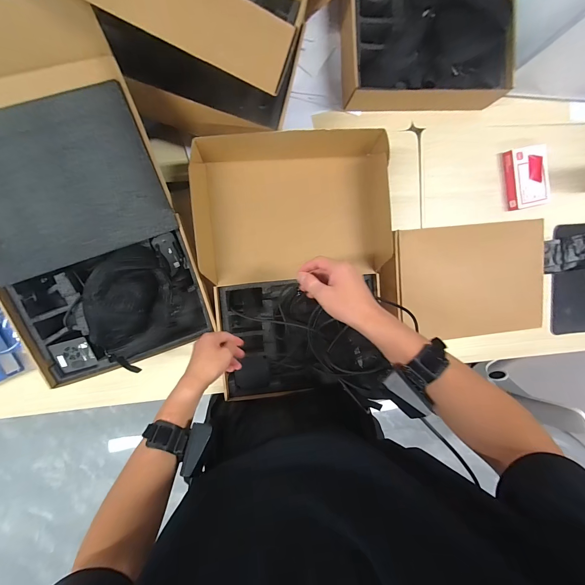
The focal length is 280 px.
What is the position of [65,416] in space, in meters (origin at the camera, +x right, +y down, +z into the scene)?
(-1.113, 0.607, 1.342)

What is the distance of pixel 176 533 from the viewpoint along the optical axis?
306 mm

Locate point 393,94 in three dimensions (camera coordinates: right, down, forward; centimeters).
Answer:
(23.8, -46.6, 69.7)

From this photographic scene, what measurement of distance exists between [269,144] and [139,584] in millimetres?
627

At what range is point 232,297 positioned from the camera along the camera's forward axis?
64.8 cm

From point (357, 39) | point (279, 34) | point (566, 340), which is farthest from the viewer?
point (566, 340)

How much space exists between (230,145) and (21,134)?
334 mm

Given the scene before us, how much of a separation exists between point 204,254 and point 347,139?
0.354 metres

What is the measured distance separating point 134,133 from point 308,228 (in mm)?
352

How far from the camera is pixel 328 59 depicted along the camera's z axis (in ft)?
2.202

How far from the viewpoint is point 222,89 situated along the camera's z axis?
1.896 ft

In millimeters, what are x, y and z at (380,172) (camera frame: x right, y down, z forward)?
(165, -225, 553)

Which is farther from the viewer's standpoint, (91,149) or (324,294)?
(91,149)

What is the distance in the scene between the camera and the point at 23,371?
25.47 inches

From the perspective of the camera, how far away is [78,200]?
499 millimetres

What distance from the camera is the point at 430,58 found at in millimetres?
645

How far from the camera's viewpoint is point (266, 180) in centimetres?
56.5

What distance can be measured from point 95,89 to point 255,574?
2.213 feet

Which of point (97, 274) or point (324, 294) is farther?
point (97, 274)

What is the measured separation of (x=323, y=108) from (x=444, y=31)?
0.285 meters

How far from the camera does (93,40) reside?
0.420 m

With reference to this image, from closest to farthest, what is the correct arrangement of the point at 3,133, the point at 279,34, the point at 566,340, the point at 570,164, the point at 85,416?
the point at 279,34, the point at 3,133, the point at 566,340, the point at 570,164, the point at 85,416

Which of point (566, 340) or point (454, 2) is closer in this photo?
point (454, 2)
